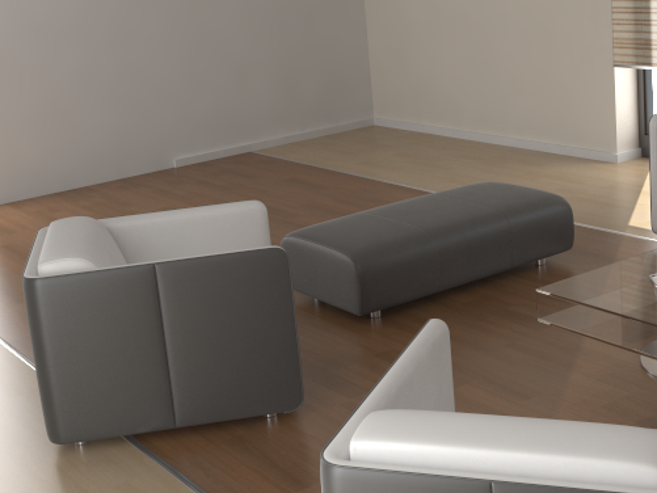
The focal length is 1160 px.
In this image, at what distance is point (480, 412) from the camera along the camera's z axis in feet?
13.6

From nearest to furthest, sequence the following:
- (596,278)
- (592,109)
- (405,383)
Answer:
1. (405,383)
2. (596,278)
3. (592,109)

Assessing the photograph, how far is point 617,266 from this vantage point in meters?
4.60

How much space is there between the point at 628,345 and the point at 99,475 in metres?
1.87

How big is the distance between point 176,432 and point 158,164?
4.81 meters

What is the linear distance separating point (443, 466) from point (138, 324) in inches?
73.4

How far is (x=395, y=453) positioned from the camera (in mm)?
2382

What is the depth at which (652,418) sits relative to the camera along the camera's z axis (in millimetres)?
3960

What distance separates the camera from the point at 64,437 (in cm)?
405

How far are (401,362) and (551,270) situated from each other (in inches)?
112

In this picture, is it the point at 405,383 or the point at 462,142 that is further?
the point at 462,142

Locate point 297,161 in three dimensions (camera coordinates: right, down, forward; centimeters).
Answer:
(-23, -63, 861)

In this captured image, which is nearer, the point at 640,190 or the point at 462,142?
the point at 640,190

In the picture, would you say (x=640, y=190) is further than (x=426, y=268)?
Yes

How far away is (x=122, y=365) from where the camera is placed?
4.01 meters

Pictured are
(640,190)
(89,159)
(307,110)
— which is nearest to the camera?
(640,190)

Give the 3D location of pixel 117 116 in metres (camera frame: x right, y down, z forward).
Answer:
(-1.56, -0.96, 8.52)

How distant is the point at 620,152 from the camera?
7.65 metres

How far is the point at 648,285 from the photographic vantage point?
4.36 meters

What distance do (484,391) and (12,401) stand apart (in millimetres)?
1854

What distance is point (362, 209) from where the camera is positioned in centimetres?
708

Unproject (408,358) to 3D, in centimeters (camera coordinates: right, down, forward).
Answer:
(20, 28, 291)

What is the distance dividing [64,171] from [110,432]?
461 centimetres
